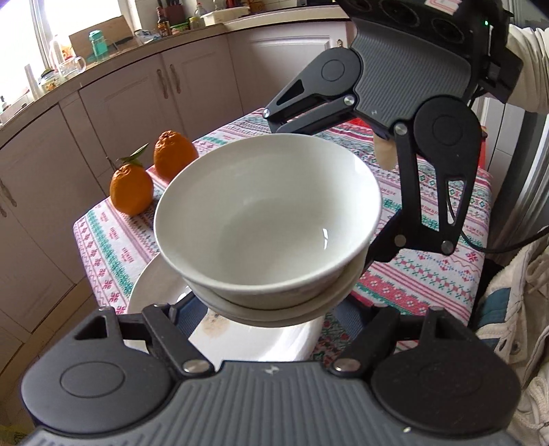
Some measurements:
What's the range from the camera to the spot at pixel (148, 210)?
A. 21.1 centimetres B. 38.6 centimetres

B. 38.6 centimetres

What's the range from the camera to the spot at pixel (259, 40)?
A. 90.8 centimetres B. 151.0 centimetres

A. 90.8 centimetres

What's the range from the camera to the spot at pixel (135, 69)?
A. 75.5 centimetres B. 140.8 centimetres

A. 75.5 centimetres

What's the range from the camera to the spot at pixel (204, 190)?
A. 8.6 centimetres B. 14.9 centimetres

B. 14.9 centimetres

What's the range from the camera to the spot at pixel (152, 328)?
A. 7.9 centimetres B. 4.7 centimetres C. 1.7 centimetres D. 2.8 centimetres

A. 7.9 centimetres

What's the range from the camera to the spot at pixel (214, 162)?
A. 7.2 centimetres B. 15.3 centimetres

B. 15.3 centimetres

